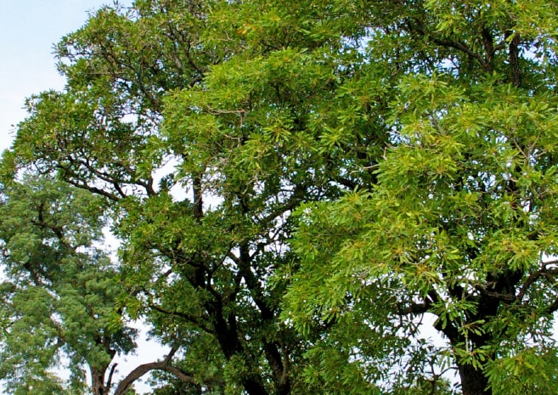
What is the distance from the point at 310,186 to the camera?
44.5ft

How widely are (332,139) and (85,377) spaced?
22746mm

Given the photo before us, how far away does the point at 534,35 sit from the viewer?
1036 cm

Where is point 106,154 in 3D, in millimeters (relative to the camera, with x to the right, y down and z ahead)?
(-3864, -967, 15466)

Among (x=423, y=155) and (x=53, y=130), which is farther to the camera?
(x=53, y=130)

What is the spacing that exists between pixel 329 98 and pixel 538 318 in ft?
16.4

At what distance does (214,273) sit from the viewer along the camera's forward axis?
14.8 metres

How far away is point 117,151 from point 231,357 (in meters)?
5.28

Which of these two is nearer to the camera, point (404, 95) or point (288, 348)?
point (404, 95)

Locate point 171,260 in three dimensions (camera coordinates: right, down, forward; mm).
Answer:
(-2160, 1268, 13880)

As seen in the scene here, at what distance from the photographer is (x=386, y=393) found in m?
11.7

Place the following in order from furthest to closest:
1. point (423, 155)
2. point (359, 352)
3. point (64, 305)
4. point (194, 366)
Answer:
point (64, 305) > point (194, 366) > point (359, 352) > point (423, 155)

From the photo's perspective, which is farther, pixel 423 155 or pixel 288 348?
pixel 288 348

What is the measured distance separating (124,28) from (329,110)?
675cm

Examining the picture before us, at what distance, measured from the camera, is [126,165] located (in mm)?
15488

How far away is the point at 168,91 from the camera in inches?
629

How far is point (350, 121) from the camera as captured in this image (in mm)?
10789

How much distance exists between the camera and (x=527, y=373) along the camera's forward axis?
9.33 m

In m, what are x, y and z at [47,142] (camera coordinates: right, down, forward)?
(-5.06, -1.20, 15.04)

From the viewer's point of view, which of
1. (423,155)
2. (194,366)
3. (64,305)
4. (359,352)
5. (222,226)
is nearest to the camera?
(423,155)

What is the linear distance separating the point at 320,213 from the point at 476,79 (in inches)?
170

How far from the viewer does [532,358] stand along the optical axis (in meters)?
9.03

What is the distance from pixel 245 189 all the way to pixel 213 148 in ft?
3.33
